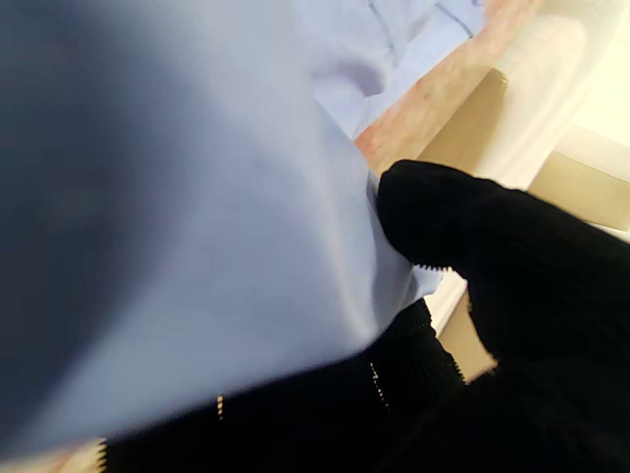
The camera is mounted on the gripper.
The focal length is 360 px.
[request] Please report the distance between the lens and the spot at pixel x=519, y=44. Roughly is fine. Say it as you would aloud.
[reply] Fifty centimetres.
[request] Which sits further from the lens, the spot at pixel x=533, y=279 or the spot at pixel x=575, y=159?
[reply] The spot at pixel x=575, y=159.
[request] Roughly how far is the spot at pixel x=623, y=179 from the spot at pixel x=575, y=159 in the actual scene? Roughly is fine. Say it as you would aloud.
[reply] Six centimetres.
[request] i need the depth for the spot at pixel x=485, y=123
Roughly is fine. Say it as you would aloud.
[reply] Forty-eight centimetres.
[request] Find the depth of the spot at pixel x=552, y=289. Roughly is fine. Say it as you would aloud.
[reply] Six centimetres.
[request] For this photo, is the spot at pixel x=629, y=33 or the spot at pixel x=623, y=179 closer to the camera?
[reply] The spot at pixel x=623, y=179.
